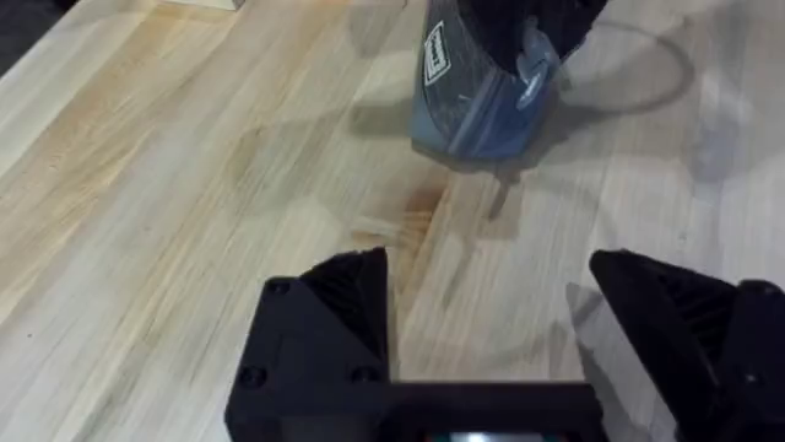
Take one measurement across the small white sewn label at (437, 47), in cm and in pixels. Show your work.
Real size ≈ 3.0 cm
Endpoints: (437, 25), (437, 80)
Size in the image = 80 − 25 = 55 px
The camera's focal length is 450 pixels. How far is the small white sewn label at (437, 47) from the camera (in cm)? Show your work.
Distance = focal length × real size / size in the image = 450 × 3.0 / 55 = 24.5 cm
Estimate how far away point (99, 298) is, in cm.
27.8
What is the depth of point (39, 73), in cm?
38.6
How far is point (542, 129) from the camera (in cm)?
29.8
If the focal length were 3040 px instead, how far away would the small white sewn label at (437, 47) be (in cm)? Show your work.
Distance = focal length × real size / size in the image = 3040 × 3.0 / 55 = 165.8 cm
